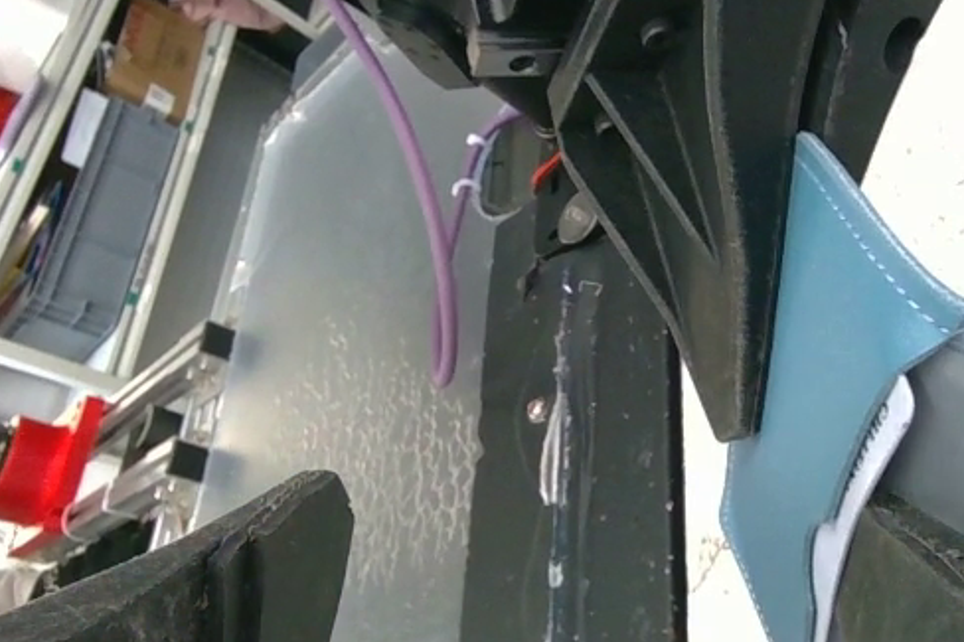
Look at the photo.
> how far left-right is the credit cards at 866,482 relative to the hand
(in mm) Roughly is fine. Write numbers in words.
right forty-four millimetres
